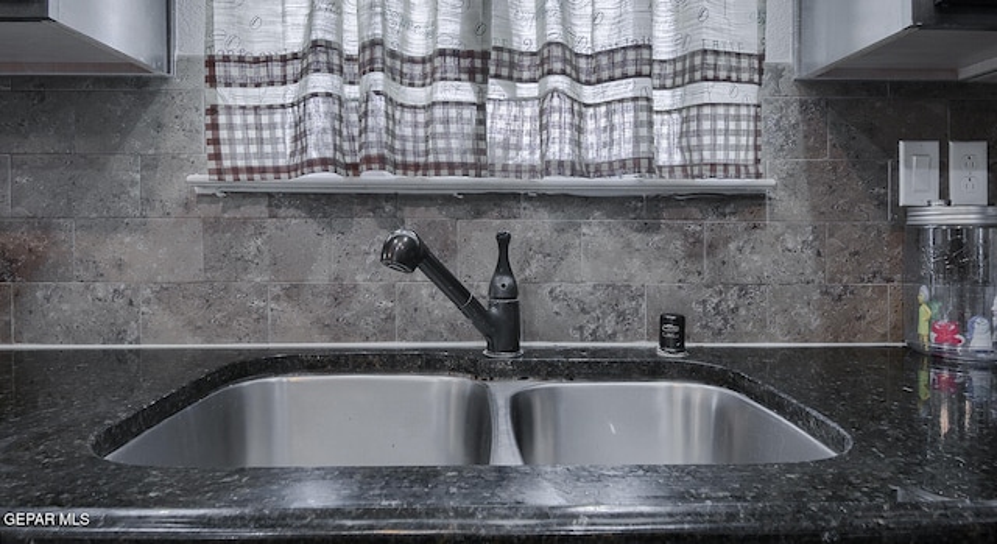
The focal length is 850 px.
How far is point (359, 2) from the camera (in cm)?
144.2
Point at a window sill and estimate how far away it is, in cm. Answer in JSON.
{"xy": [500, 184], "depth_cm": 147.5}
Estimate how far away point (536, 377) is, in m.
1.394
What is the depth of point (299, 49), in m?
1.445
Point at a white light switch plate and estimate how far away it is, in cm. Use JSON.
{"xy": [918, 172], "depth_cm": 150.1}
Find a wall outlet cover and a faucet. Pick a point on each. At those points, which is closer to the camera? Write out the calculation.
Wall outlet cover: at (968, 173), depth ≈ 150.2 cm
Faucet: at (460, 295), depth ≈ 136.3 cm
Compare the depths: 136.3 < 150.2
Closer: faucet
